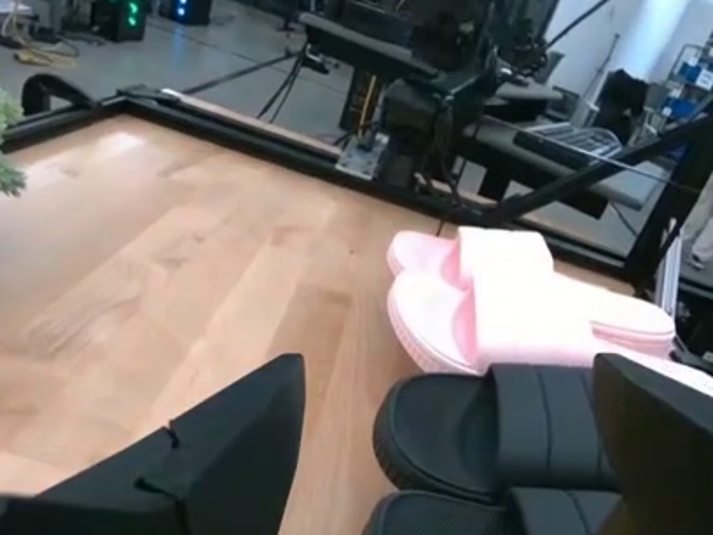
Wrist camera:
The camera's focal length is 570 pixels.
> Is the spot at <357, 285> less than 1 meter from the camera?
Yes
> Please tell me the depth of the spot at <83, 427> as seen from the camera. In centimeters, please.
About 30.2 centimeters from the camera.
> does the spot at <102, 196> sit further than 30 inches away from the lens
No
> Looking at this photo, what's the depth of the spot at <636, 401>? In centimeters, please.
Its depth is about 8.6 centimeters.
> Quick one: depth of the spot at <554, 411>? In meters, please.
Its depth is about 0.251 meters.
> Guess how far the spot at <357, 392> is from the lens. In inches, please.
The spot at <357, 392> sits about 15.3 inches away.
